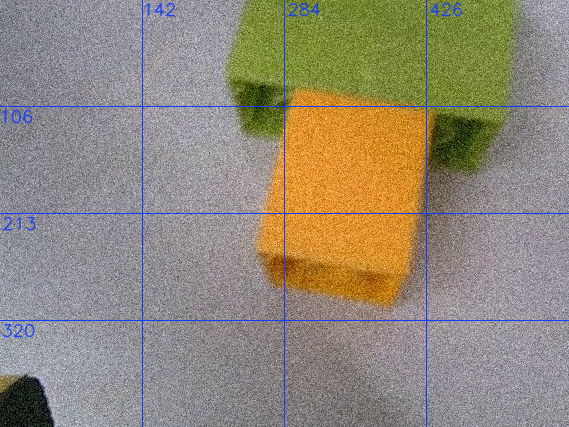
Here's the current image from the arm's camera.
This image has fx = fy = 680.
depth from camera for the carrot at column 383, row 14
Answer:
About 161mm.
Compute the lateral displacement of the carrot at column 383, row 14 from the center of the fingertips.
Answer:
Right 6mm.
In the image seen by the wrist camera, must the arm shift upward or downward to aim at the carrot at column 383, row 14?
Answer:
Up.
